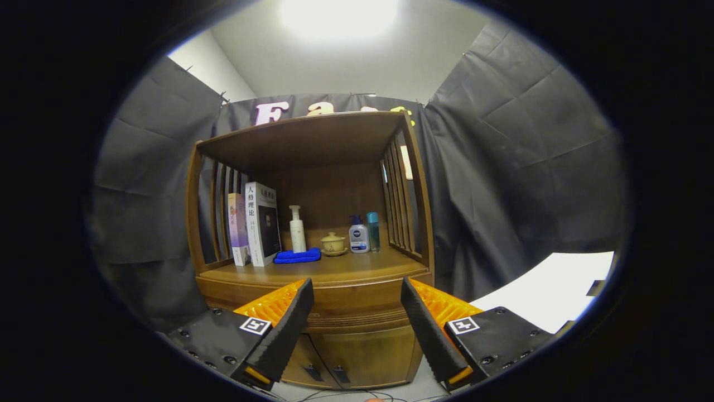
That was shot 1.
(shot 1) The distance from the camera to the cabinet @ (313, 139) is 45.2cm.
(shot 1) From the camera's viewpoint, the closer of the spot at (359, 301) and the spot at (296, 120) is the spot at (359, 301).
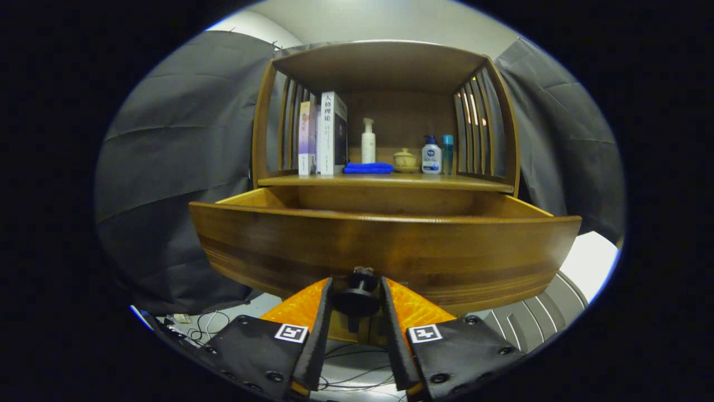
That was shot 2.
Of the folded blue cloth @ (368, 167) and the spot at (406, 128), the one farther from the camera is the spot at (406, 128).
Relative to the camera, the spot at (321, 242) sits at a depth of 15.6cm.
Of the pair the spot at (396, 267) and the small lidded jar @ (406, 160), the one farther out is the small lidded jar @ (406, 160).
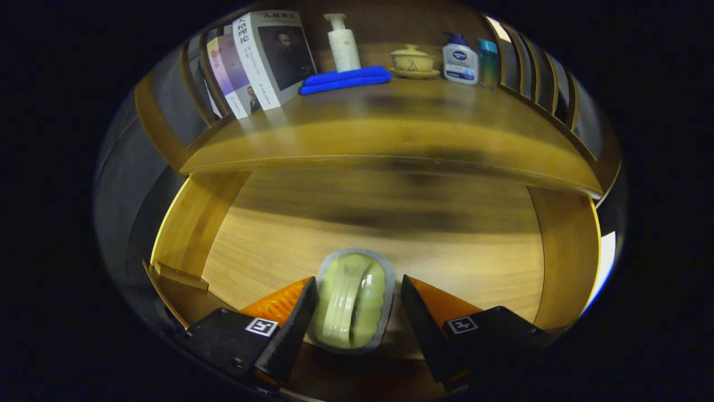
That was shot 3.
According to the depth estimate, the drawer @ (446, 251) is 18.3cm from the camera.
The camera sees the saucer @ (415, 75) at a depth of 20.4cm.
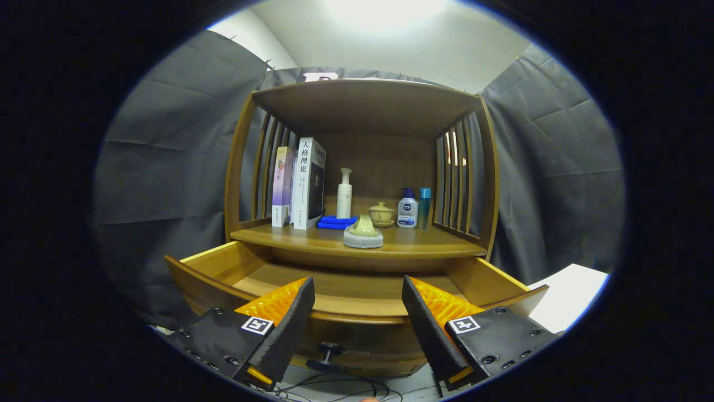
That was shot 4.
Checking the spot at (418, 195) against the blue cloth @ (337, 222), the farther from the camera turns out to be the spot at (418, 195).
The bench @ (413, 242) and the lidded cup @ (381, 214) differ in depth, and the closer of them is the bench.
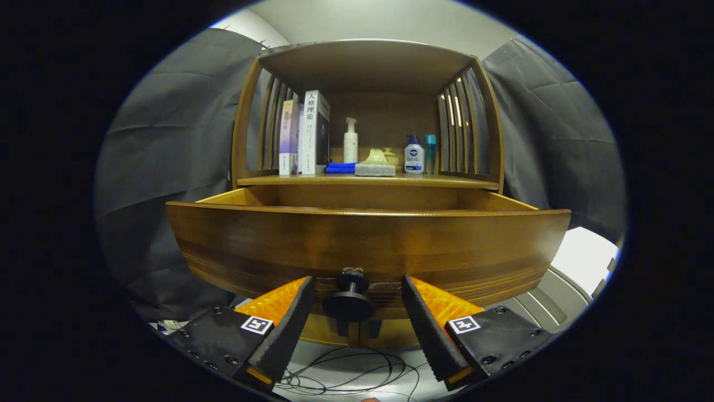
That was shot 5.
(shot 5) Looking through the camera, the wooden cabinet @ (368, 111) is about 58.9cm away.
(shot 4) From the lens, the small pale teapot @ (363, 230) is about 32.2cm away.
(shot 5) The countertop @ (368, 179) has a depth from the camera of 30.0cm.
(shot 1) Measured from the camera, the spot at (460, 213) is 96.5cm away.
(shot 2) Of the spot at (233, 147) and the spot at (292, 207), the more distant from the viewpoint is the spot at (233, 147).
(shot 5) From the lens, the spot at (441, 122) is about 54.7cm away.
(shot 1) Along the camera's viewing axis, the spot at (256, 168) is 59.5cm out.
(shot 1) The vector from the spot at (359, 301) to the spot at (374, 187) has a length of 50.3cm.
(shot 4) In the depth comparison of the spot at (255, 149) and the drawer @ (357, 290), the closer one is the drawer @ (357, 290).
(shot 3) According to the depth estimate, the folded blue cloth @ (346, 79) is 20.0cm from the camera.
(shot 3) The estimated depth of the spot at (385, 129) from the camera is 12.1cm.
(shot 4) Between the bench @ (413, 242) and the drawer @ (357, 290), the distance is 16.3cm.
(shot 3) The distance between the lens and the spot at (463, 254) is 17.7cm.
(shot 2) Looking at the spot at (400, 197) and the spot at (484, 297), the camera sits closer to the spot at (484, 297).
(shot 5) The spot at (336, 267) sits 15.0cm from the camera.
